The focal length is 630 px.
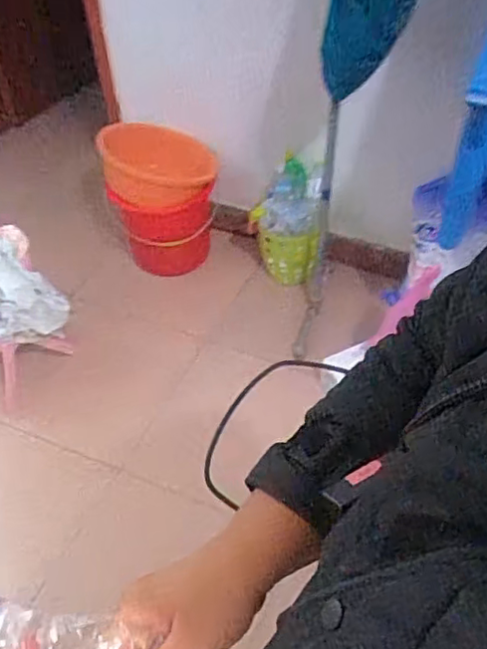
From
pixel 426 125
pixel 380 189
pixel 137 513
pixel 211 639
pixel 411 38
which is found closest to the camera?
pixel 211 639

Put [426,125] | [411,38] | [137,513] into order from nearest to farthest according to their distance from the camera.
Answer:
[411,38], [137,513], [426,125]

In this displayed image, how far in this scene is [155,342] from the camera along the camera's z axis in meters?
2.005

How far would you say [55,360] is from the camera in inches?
75.92

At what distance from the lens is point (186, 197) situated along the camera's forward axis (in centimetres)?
205.3

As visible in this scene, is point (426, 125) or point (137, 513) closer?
point (137, 513)

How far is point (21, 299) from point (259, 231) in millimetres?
743

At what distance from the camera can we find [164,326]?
80.68 inches

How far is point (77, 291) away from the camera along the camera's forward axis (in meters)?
2.027

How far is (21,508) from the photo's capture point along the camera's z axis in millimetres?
1715

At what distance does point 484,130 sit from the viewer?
1248 millimetres

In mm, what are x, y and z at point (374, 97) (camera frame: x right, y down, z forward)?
(319, -548, 1558)

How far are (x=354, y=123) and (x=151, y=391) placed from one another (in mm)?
975

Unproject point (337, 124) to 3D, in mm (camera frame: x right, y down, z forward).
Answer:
(226, -477, 1544)

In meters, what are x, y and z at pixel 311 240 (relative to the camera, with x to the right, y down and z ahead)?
(0.219, -0.268, 2.043)

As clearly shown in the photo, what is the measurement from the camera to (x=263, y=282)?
6.752ft

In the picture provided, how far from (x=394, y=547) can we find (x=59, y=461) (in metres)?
1.528

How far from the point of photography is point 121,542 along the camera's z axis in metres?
1.612

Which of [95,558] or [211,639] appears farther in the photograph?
[95,558]

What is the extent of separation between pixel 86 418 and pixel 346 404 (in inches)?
59.63

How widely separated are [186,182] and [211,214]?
9.57 inches

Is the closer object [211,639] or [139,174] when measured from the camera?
[211,639]

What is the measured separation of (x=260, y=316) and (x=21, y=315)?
743 millimetres
